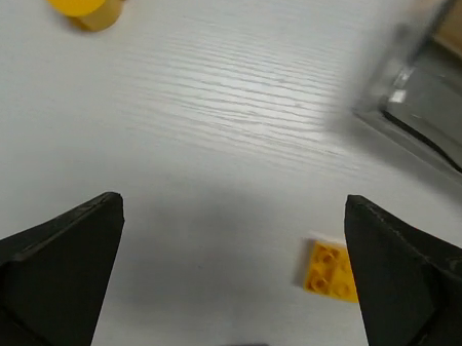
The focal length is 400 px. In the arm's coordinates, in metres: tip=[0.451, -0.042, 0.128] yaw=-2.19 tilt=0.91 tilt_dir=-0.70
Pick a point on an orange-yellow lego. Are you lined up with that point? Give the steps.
Orange-yellow lego: pixel (330, 277)
Where the gripper would land if it went straight down: (222, 188)
Error right in the picture ≈ 0.066 m
Error up in the picture ≈ -0.055 m
Picture right, in the arm's axes = (cos(yaw), sin(yaw)) = (cos(-2.19), sin(-2.19)) = (-0.580, -0.814)
Picture up, in the arm's axes = (-sin(yaw), cos(yaw)) = (0.814, -0.580)
Move = error right * picture right + error up * picture up = 0.066 * (-0.580, -0.814) + (-0.055) * (0.814, -0.580) = (-0.083, -0.022) m
Goal = tip + move = (0.451, -0.042) + (-0.083, -0.022) = (0.368, -0.064) m
Length of the move = sqrt((-0.083)^2 + (-0.022)^2) = 0.086 m
Lined up (within 0.02 m)? 0.086 >= 0.02, so no
